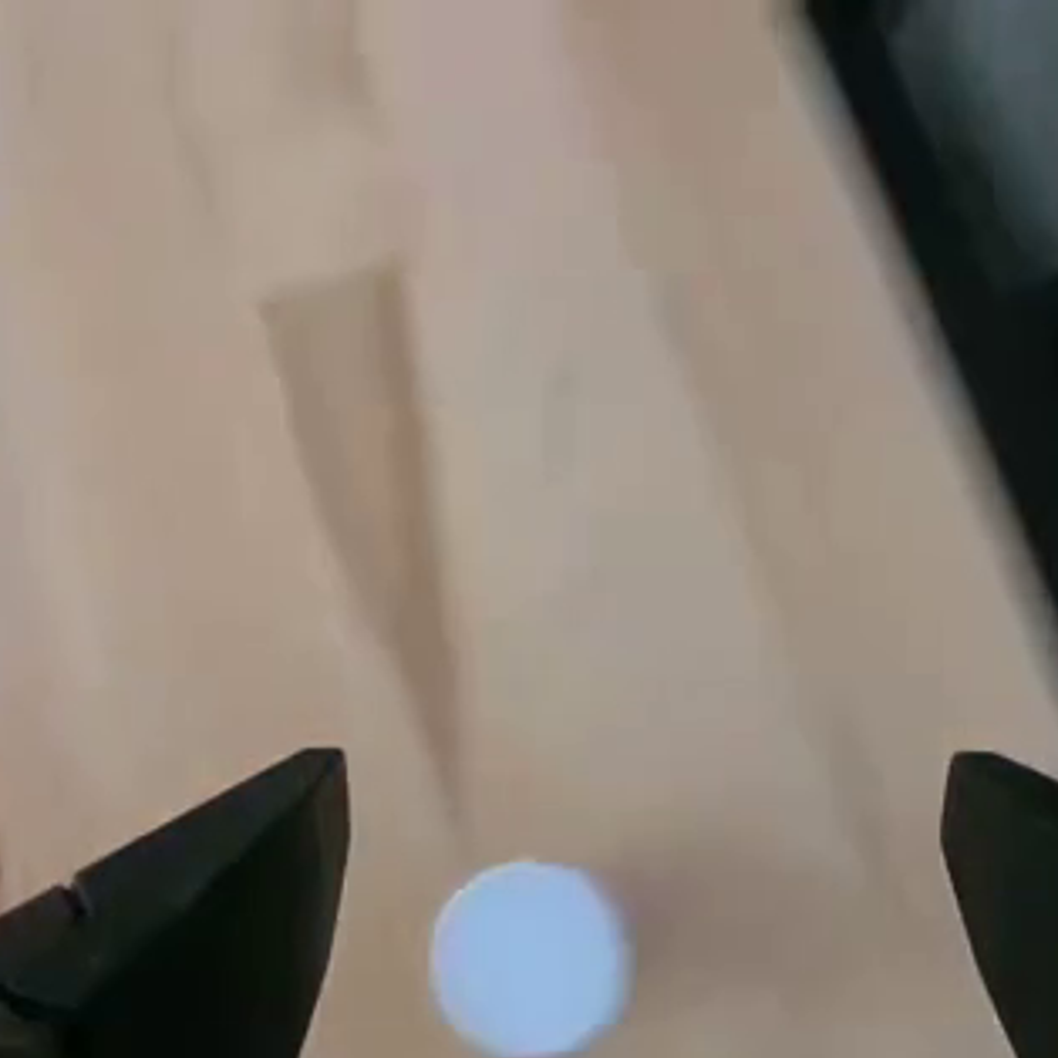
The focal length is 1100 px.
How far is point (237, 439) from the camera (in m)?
0.24
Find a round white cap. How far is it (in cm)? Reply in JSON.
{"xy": [523, 961], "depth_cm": 15.1}
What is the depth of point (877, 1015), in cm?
21.6
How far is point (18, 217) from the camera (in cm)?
25.0
